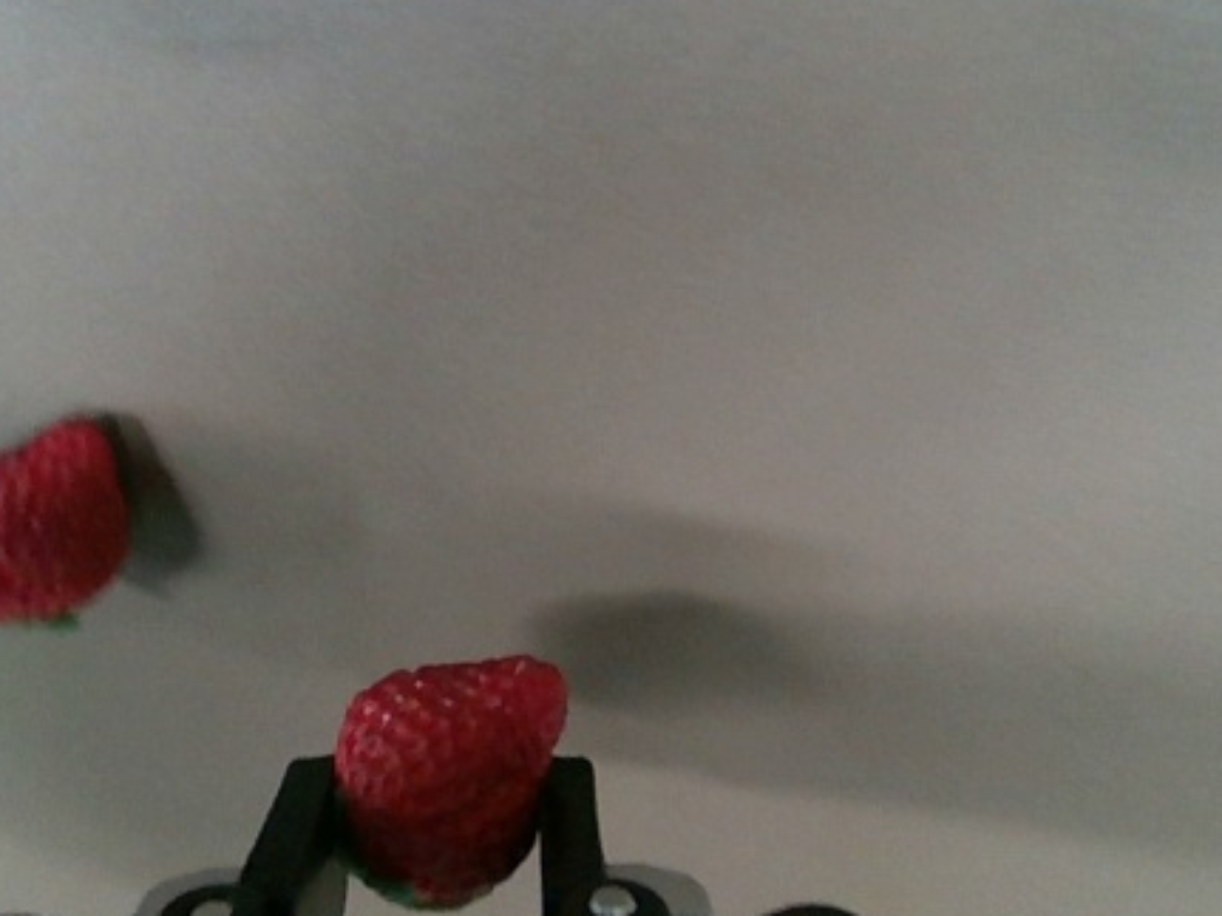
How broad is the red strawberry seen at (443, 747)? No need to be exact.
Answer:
About 0.03 metres
